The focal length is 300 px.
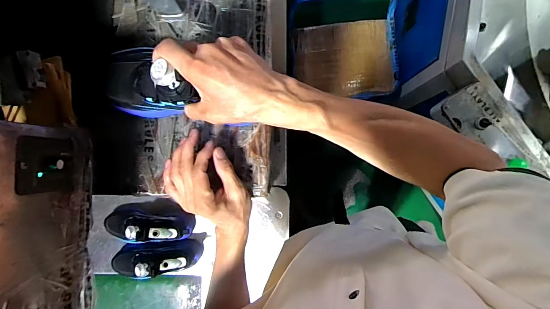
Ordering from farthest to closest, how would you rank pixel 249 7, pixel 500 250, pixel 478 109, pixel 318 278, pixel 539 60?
pixel 539 60
pixel 478 109
pixel 249 7
pixel 318 278
pixel 500 250

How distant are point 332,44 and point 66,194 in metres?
0.964

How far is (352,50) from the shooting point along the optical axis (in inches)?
42.86

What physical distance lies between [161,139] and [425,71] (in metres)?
0.858

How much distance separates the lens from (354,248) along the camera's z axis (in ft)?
1.324

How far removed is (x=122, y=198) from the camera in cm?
82.8

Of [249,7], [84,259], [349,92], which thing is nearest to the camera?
[84,259]

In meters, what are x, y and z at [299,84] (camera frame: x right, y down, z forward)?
(0.025, -0.072, 0.312)

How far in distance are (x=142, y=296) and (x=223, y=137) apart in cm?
66.5

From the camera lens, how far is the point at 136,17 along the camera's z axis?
446mm

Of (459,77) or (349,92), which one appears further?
(349,92)

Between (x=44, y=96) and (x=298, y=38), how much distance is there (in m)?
0.882

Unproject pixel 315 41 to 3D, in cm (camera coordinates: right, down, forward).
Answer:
(14.5, -40.3, 107.9)

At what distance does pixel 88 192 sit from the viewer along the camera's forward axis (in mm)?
402

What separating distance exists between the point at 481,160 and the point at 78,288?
48.2 centimetres

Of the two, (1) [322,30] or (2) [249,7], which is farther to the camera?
(1) [322,30]

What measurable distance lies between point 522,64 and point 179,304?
3.735ft

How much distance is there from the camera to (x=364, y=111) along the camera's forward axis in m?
0.307

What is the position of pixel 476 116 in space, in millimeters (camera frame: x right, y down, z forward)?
(483, -91, 730)

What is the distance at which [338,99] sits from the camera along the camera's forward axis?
0.315 meters

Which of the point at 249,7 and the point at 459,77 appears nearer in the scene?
the point at 249,7

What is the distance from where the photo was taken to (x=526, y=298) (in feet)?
0.690

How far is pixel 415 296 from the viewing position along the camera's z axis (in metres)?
0.259
